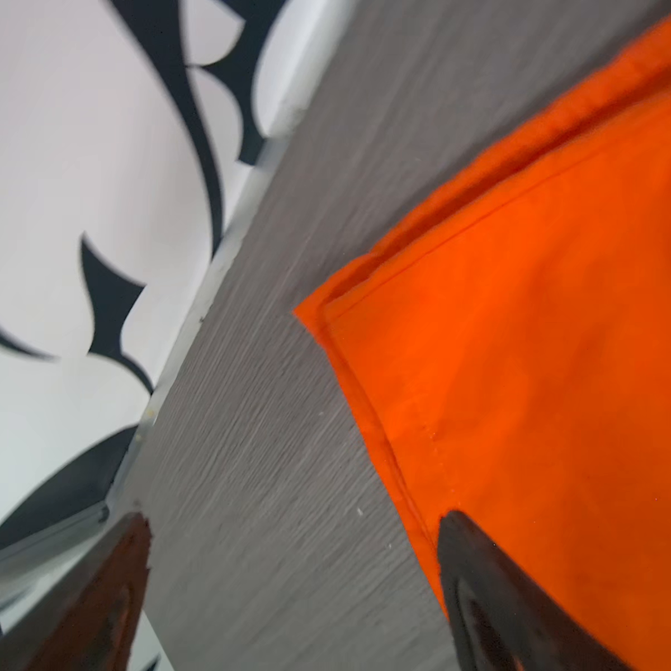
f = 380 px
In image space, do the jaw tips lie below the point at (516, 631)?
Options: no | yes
no
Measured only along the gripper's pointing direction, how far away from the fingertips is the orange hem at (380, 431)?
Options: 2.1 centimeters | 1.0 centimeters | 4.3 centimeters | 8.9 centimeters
8.9 centimeters
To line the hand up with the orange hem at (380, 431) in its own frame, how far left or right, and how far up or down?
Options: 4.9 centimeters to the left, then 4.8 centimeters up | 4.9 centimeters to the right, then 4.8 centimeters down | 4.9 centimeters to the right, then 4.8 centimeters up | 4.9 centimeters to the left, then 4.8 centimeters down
4.9 centimeters to the right, then 4.8 centimeters down
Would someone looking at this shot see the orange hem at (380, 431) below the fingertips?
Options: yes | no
no
